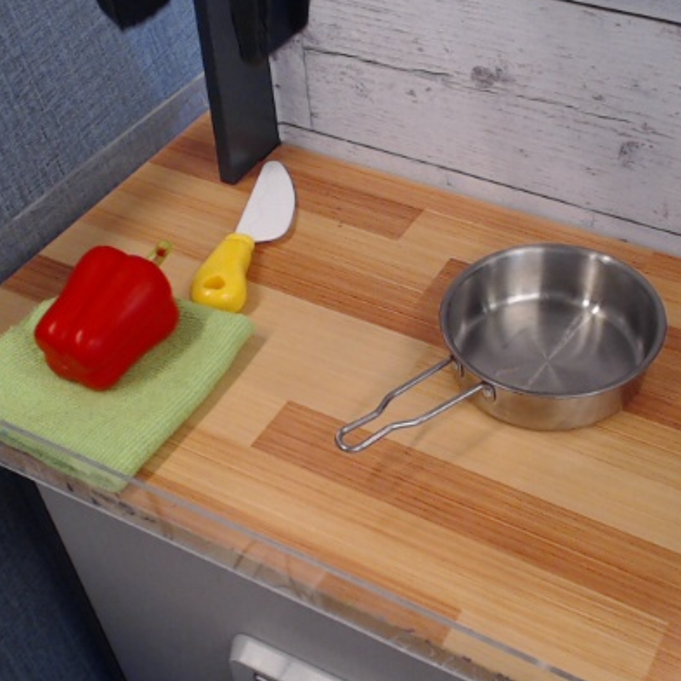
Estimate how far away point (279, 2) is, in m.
0.329
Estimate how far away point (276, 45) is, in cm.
33.5
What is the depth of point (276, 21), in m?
0.331
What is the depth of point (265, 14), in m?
0.315
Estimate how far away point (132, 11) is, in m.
0.354
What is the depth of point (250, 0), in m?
0.311
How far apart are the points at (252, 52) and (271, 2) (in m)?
0.016
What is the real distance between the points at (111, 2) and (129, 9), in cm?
0.7
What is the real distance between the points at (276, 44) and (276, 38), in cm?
0.2
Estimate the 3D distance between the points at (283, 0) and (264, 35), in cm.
1.7
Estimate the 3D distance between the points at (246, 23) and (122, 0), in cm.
5.7
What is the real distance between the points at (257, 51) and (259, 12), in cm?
1.4
